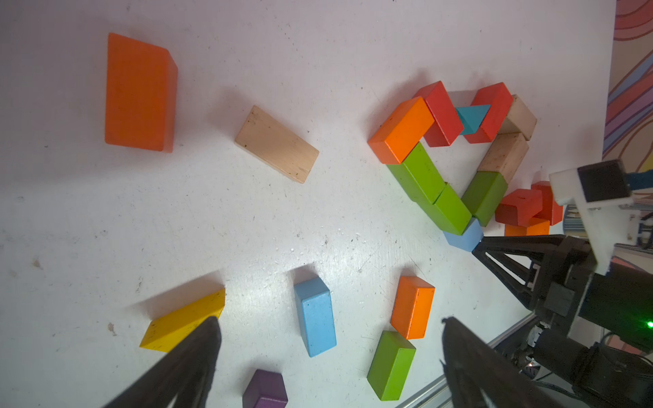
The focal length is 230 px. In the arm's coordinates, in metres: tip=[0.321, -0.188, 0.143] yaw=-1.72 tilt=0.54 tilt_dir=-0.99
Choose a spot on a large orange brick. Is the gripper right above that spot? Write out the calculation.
Large orange brick: at (140, 94)
Going straight down, the gripper lands at: (271, 243)
Offset right in the picture ~ -0.082 m
Offset up in the picture ~ 0.106 m
Picture right, in the arm's axes = (cos(yaw), sin(yaw)) = (cos(-1.72), sin(-1.72)) = (-0.149, -0.989)
Picture up, in the arm's axes = (-sin(yaw), cos(yaw)) = (0.989, -0.149)
Move = offset right * picture right + offset up * picture up = -0.082 * (-0.149, -0.989) + 0.106 * (0.989, -0.149) = (0.117, 0.065) m
New position = tip + move = (0.321, -0.188) + (0.117, 0.065) = (0.438, -0.123) m
Length of the move = sqrt(0.117**2 + 0.065**2) = 0.134 m
Lined up (within 0.02 m)? 0.134 >= 0.02, so no
